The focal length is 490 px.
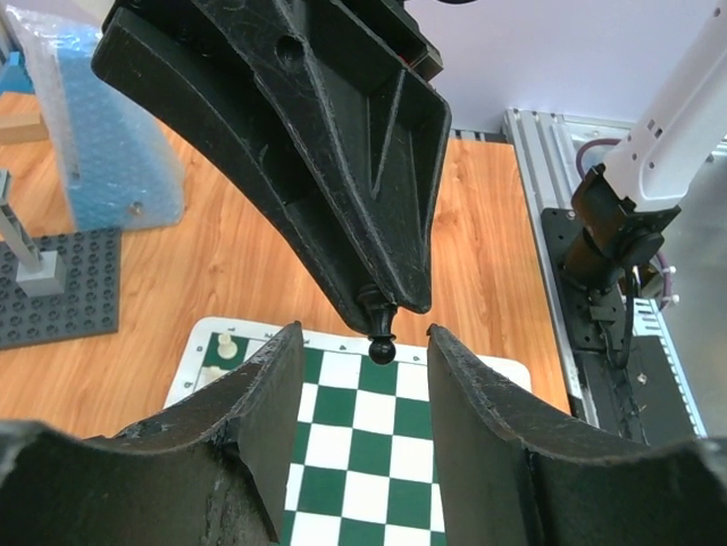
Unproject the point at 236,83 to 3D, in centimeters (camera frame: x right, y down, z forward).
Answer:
(-4.1, -6.1, 16.0)

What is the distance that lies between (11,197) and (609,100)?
2.669 feet

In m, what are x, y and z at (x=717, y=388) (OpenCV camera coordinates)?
(0.368, 0.120, 0.499)

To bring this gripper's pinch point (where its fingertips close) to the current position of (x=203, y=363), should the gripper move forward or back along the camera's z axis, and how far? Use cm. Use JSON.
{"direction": "forward", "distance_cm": 31.3}

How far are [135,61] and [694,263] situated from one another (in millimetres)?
665

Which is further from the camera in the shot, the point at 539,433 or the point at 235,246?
the point at 235,246

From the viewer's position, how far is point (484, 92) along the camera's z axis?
73.6 cm

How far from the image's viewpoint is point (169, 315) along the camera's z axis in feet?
1.607

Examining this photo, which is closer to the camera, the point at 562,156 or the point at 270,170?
the point at 270,170

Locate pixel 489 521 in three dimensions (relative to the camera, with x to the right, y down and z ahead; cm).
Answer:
(1.9, 3.8, 7.4)

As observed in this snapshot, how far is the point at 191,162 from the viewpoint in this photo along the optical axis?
0.620 m

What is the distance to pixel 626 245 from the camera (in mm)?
466

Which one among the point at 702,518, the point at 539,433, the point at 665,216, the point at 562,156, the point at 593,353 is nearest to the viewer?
the point at 702,518

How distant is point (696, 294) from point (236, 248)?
53.9 cm

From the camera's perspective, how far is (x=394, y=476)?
1.377 feet

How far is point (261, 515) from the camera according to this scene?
0.287ft

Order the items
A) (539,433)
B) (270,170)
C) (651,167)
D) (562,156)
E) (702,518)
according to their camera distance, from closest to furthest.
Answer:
(702,518)
(539,433)
(270,170)
(651,167)
(562,156)

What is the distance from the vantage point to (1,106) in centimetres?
64.7

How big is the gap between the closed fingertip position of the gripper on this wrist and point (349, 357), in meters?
0.339

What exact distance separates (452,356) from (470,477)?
32 mm

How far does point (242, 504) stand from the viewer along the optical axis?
0.074m

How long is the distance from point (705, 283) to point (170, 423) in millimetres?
676

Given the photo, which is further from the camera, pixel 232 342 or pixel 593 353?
pixel 593 353

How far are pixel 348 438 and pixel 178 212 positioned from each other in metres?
0.312

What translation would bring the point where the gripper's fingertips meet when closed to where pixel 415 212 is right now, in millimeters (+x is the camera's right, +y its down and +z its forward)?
(16, -38, 10)

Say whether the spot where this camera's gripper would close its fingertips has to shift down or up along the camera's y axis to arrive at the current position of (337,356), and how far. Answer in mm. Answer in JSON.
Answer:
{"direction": "down", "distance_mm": 63}

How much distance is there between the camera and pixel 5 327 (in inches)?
17.92
